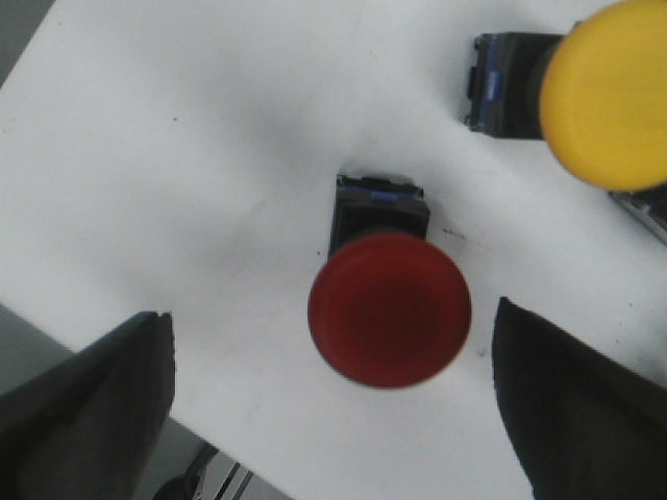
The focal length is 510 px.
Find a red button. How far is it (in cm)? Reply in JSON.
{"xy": [390, 301], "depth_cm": 11.8}
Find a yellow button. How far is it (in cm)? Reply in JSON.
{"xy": [602, 98], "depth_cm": 10.5}
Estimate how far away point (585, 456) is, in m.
0.08
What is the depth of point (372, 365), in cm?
12.2
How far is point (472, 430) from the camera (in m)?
0.22
